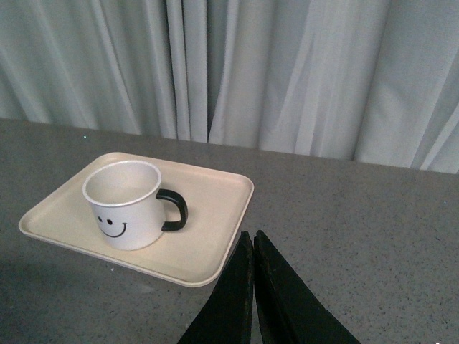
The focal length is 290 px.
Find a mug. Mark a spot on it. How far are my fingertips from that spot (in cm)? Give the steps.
Where the fingertips would meet: at (252, 239), depth ≈ 10.0 cm
Mug: at (123, 193), depth ≈ 40.1 cm
Ahead = object depth − fingertip depth = 40.1 − 10.0 = 30.1 cm
Right of the fingertips ≈ -15.7 cm
Down from the fingertips ≈ 0.3 cm
Straight-line distance = √(ahead² + right² + down²) = √(30.1² + (-15.7)² + 0.3²) = 33.9 cm
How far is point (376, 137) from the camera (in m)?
0.50
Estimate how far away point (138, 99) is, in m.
0.62
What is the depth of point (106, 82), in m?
0.60
